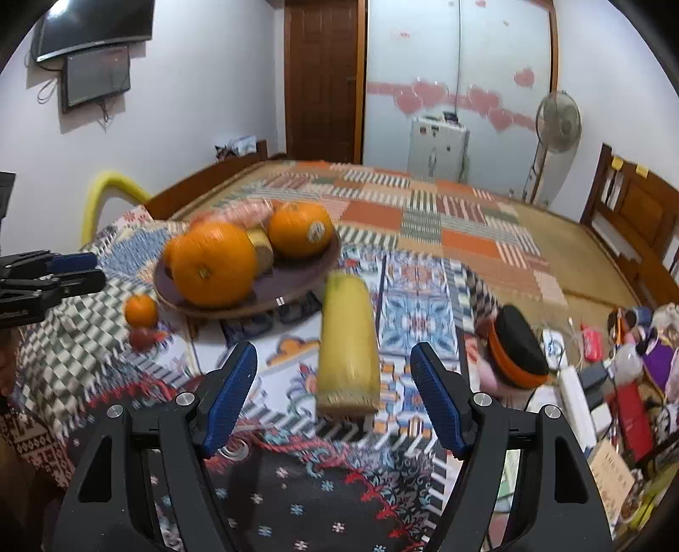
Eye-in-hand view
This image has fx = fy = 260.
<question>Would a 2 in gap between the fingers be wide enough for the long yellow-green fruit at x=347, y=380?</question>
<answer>yes</answer>
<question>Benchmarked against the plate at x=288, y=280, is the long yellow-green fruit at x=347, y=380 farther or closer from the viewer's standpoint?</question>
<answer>closer</answer>
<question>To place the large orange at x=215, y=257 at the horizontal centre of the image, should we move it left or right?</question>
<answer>right</answer>
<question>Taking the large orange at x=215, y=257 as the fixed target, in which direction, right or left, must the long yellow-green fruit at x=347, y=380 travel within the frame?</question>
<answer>left</answer>
